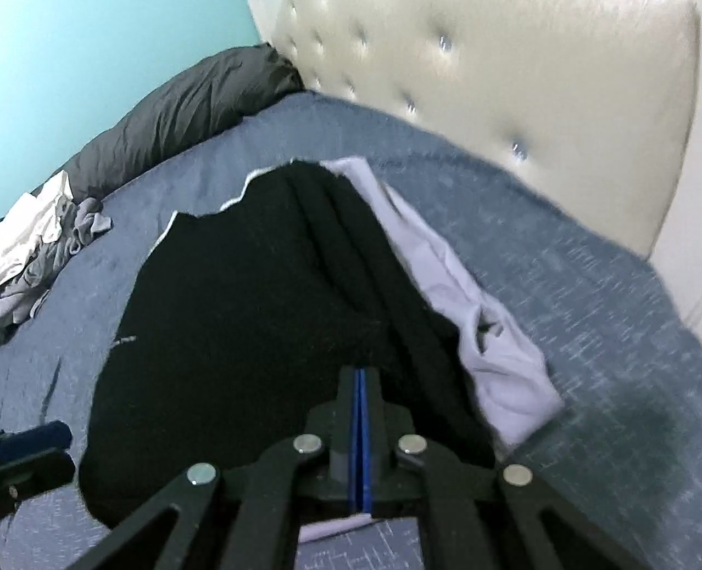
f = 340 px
Compare the depth of the spot at pixel <484, 491> and the spot at pixel <620, 243>. Which is farther?
the spot at pixel <620, 243>
Depth reading at the spot at pixel <413, 495>, in centimeters?
about 6.4 cm
What's the camera's distance to the spot at pixel <196, 424>, in centimeters?
about 14.6 cm
Is it the case that the spot at pixel <235, 494> is closer to the camera than the spot at pixel <581, 345>? (Y/N)
Y
How far is the spot at pixel <193, 173> from me, looking through this camera, in centimeters?
about 65.1 cm
